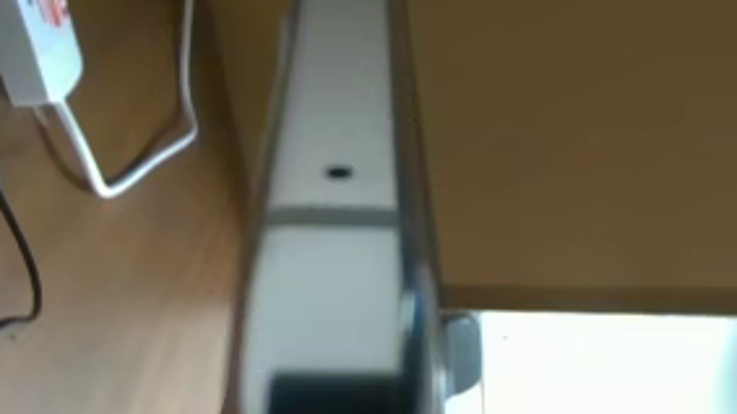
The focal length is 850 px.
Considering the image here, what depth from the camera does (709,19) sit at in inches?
31.53

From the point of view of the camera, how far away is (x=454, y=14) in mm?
834

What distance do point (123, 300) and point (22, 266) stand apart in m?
0.14

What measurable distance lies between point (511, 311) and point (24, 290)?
61.9cm

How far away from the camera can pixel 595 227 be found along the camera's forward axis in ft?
3.02

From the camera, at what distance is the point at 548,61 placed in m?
0.84

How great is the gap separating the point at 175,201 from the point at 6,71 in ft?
0.91

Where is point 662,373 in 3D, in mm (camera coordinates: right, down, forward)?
(1070, 609, 3058)

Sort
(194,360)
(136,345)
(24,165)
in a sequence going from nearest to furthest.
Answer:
1. (24,165)
2. (136,345)
3. (194,360)

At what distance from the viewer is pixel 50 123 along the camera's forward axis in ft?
1.73

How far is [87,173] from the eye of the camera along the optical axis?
566 millimetres

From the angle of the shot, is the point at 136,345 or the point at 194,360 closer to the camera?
the point at 136,345

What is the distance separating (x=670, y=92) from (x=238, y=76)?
0.44 m

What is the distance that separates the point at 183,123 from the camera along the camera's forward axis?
76.5cm

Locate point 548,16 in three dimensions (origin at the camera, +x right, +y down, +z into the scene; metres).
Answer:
(0.170, -0.180, 0.821)

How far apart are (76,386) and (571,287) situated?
0.60 metres

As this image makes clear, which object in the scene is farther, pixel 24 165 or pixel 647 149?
pixel 647 149

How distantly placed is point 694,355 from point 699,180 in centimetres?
235.0

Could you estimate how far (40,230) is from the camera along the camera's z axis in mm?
506

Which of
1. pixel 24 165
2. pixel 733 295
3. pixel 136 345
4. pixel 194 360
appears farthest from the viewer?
pixel 733 295

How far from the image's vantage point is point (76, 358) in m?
0.54

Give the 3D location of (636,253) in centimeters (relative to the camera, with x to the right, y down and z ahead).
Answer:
(29.3, 5.2, 93.0)

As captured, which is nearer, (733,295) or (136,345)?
(136,345)
